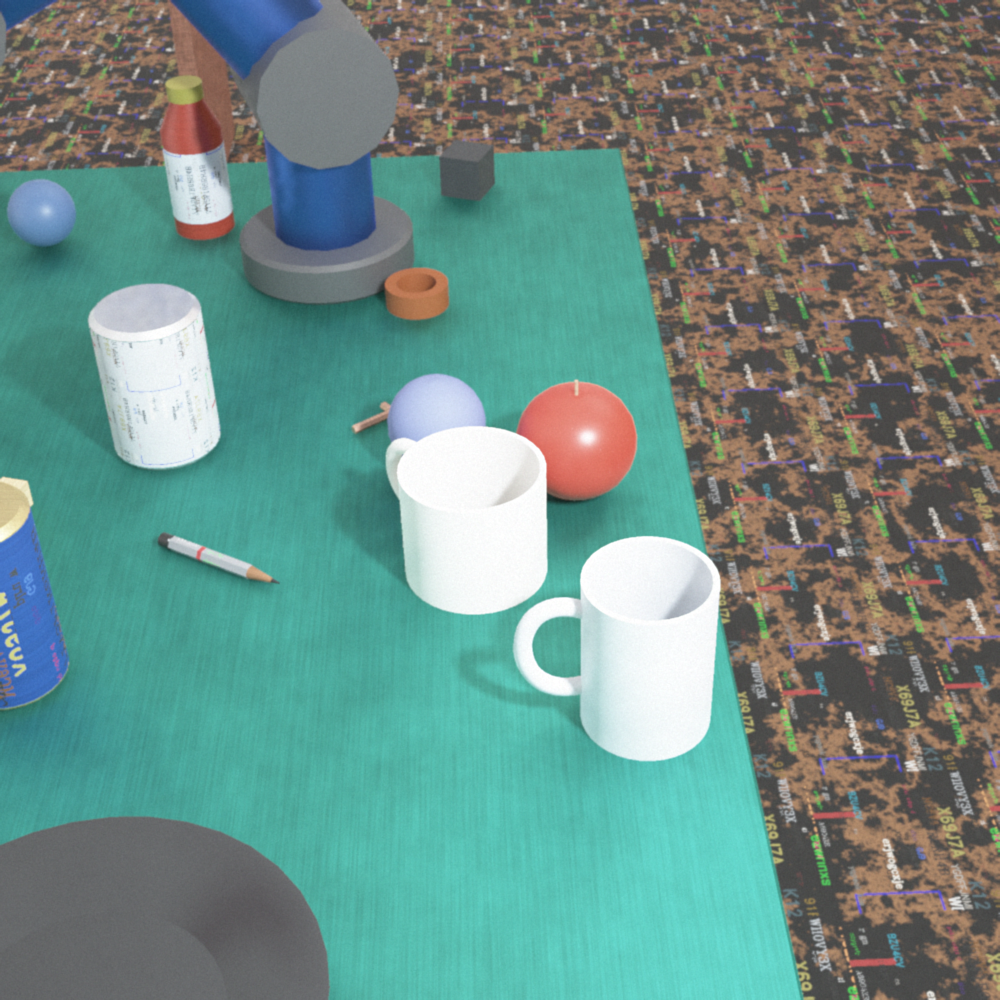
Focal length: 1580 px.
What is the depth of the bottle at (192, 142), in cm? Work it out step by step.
True size ≈ 13.7 cm
Endpoints: (183, 76), (206, 238)
Apparent size = √((206 − 183)² + (238 − 76)²) = 164 px
Distance = focal length × true size ÷ apparent size = 1580 × 13.7 ÷ 164 = 132.0 cm
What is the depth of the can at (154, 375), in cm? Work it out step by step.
True size ≈ 12.6 cm
Endpoints: (139, 285), (170, 468)
Apparent size = √((170 − 139)² + (468 − 285)²) = 186 px
Distance = focal length × true size ÷ apparent size = 1580 × 12.6 ÷ 186 = 107.0 cm
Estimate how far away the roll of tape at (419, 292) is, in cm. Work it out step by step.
True size ≈ 4.9 cm
Endpoints: (386, 295), (448, 291)
Apparent size = √((448 − 386)² + (295 − 291)²) = 62 px
Distance = focal length × true size ÷ apparent size = 1580 × 4.9 ÷ 62 = 124.9 cm
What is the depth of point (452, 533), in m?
0.927
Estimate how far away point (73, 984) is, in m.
0.748
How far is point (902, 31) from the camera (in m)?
4.076
